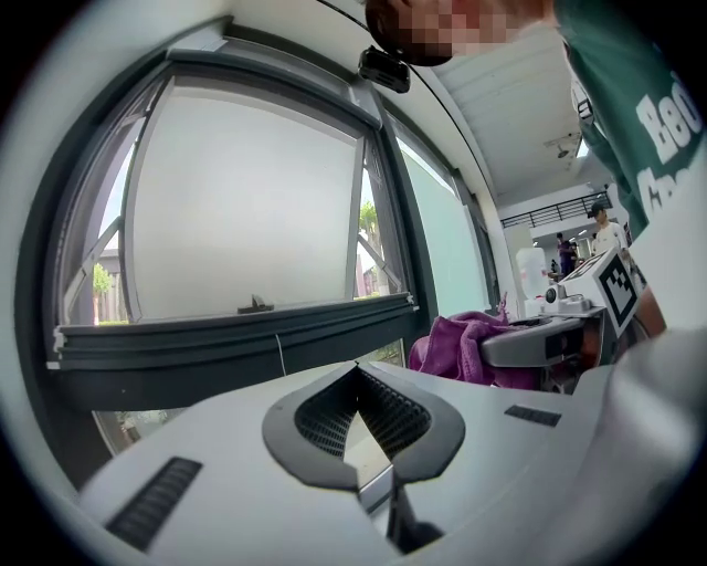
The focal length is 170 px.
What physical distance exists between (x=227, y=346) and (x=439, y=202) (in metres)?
1.372

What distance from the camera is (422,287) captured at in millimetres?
507

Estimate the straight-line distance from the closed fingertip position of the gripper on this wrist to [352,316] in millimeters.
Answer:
241

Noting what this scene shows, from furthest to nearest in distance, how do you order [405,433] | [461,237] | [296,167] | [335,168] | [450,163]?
[450,163]
[461,237]
[335,168]
[296,167]
[405,433]

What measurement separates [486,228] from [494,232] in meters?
0.144

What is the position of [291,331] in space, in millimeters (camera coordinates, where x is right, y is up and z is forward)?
(-107, -83, 264)

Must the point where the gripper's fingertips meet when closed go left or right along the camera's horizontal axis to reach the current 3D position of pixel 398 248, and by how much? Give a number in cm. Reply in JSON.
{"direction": "right", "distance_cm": 13.3}

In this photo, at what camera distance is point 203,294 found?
37.9cm

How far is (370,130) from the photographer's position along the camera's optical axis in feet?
1.860

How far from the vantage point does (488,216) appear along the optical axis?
2162 mm

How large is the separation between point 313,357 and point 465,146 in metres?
2.343

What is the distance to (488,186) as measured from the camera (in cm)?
218.8

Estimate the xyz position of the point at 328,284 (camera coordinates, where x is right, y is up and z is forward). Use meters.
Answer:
(-0.103, -0.012, 0.649)

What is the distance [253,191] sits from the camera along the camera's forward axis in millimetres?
434

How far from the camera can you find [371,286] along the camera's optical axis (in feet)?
2.159

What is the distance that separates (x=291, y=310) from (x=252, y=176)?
17.99 inches

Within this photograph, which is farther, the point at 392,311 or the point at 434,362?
the point at 392,311

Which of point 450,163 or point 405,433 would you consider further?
point 450,163

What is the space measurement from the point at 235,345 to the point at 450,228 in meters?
1.403

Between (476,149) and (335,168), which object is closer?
(335,168)

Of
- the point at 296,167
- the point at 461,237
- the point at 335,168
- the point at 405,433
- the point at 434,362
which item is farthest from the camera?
the point at 461,237

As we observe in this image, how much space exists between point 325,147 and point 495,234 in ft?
9.213

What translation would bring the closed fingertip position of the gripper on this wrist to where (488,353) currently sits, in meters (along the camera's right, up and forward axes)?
(0.105, -0.007, 0.002)

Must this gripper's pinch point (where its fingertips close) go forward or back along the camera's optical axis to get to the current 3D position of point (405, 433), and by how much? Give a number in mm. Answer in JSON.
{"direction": "back", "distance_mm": 51}

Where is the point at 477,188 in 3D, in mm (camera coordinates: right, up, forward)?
(1992, 1512, 2138)

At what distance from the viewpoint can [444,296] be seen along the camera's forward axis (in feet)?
2.917

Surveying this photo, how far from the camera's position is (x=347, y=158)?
2.071 feet
